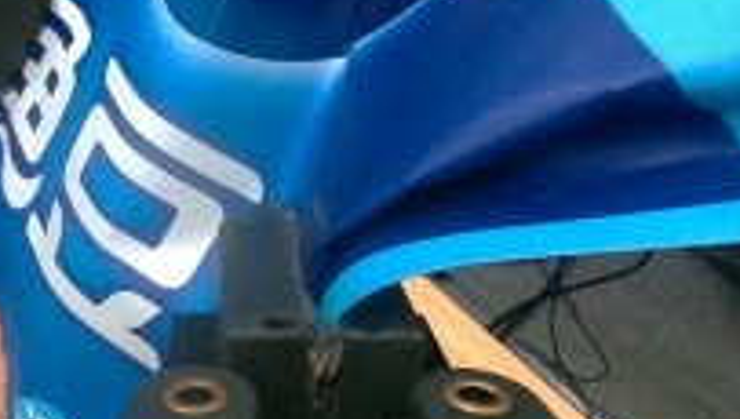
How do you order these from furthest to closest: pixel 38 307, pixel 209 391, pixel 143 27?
pixel 38 307
pixel 143 27
pixel 209 391

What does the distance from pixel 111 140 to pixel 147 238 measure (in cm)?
1.7

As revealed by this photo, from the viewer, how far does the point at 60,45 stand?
122mm

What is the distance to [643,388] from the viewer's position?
1540 mm

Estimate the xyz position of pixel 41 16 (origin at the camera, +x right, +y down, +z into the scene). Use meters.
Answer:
(-0.051, -0.031, 0.118)

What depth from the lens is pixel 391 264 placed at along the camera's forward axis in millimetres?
86

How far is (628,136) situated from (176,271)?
64mm

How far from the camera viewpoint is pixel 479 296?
5.324 ft

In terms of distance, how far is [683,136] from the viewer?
82 millimetres

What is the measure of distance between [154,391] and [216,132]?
4.8cm

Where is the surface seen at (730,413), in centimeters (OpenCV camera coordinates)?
(62.8, 36.7, 155.1)

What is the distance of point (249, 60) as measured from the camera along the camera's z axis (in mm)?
103

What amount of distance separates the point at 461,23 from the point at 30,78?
0.246ft

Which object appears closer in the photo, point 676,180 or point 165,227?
point 676,180

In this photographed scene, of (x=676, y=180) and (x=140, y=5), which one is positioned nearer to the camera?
(x=676, y=180)

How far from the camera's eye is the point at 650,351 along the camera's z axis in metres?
1.634

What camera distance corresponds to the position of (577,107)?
8.2 cm

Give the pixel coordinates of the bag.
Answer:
[388,56]
